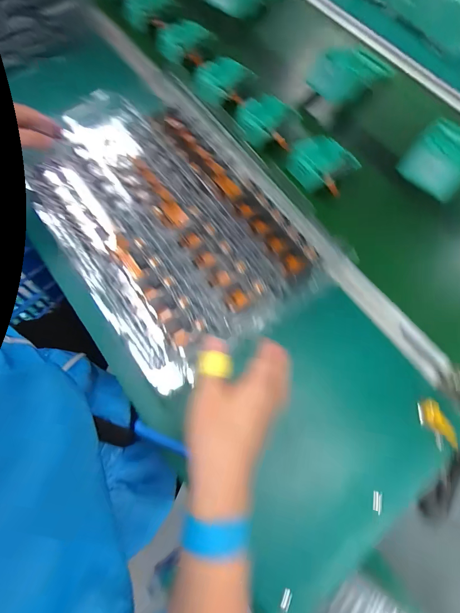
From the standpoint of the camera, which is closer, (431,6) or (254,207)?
(254,207)

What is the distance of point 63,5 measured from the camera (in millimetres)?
539

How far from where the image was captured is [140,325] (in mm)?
379

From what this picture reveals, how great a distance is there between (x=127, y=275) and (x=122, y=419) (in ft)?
0.641

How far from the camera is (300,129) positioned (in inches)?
20.99

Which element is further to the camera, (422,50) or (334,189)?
(422,50)

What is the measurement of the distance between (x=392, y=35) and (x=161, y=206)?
0.747m

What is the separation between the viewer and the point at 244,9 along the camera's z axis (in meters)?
0.695

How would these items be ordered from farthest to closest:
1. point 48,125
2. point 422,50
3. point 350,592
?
1. point 422,50
2. point 350,592
3. point 48,125

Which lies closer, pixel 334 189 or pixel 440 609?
pixel 334 189

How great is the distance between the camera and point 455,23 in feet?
2.159

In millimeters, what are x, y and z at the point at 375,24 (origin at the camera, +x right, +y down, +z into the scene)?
(335, -650, 725)

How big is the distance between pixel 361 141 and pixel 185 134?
1.129 feet

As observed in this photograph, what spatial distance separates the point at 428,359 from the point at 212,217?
333 mm

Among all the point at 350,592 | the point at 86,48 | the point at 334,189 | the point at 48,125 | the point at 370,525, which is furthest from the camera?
the point at 350,592

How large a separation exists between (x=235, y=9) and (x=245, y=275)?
2.259 ft

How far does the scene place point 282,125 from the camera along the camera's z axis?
543 millimetres

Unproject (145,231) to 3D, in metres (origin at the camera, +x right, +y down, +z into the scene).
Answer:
(-0.108, -0.096, 0.400)

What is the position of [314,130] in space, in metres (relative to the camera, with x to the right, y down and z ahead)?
(0.143, -0.297, 0.531)

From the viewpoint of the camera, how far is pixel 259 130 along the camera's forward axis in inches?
19.80

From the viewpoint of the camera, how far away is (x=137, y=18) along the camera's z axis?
2.011ft

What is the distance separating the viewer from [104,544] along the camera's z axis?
229mm

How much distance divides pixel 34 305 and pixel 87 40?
0.512m
